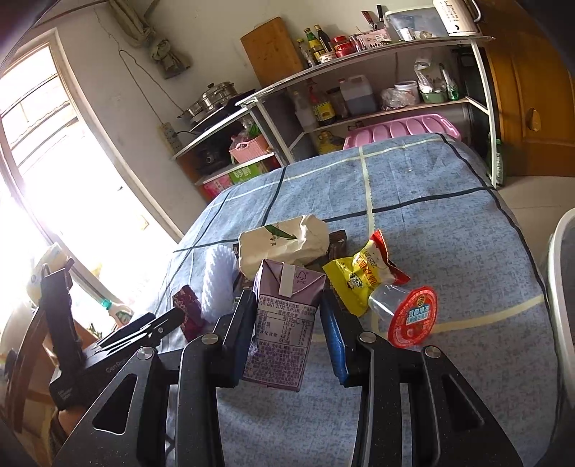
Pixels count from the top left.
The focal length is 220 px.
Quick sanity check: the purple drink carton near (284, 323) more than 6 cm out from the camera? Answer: yes
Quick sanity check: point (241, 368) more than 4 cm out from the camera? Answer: yes
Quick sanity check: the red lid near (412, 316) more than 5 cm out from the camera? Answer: yes
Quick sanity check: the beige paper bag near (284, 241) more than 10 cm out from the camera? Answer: yes
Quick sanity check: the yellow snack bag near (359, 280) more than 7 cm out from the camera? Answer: yes
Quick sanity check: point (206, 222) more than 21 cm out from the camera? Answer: yes
